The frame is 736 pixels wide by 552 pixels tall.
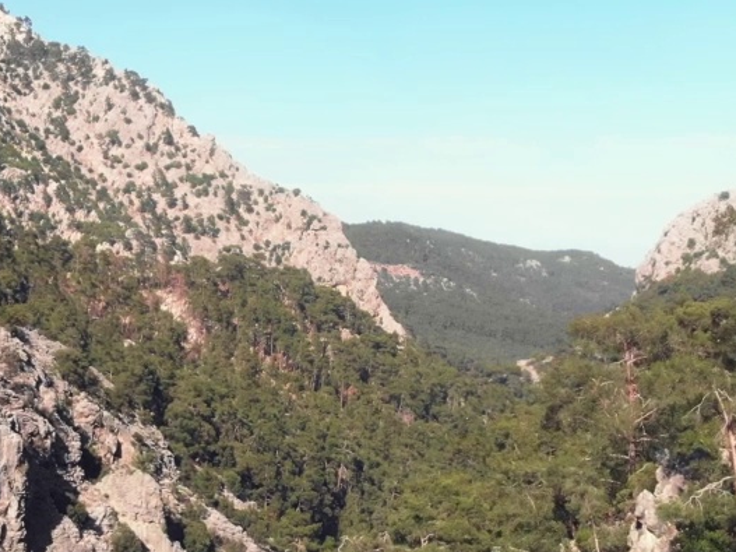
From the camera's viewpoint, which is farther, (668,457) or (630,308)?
(630,308)

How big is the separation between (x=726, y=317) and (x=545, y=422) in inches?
594

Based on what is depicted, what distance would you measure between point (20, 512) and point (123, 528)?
8.21 metres

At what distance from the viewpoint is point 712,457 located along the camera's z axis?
36.9 m

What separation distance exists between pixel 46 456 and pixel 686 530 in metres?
40.3

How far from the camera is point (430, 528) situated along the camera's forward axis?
162ft

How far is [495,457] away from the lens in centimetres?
5576

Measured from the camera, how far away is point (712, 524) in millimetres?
34878

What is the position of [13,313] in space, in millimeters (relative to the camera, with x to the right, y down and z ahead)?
(-27453, 2925, 77398)

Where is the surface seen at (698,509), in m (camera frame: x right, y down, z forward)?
(10.75, 7.63, 34.18)

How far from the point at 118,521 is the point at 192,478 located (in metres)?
14.4

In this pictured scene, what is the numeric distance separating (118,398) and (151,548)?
61.2 ft

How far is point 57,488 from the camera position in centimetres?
6156

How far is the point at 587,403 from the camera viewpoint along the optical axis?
167 ft

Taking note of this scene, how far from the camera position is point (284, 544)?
77.1 metres

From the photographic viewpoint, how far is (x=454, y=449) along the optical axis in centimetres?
7276

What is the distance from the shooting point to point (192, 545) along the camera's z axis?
217ft

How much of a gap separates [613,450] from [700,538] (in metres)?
9.61

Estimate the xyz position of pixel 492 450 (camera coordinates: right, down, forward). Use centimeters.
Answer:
(755, 1075, 6355)
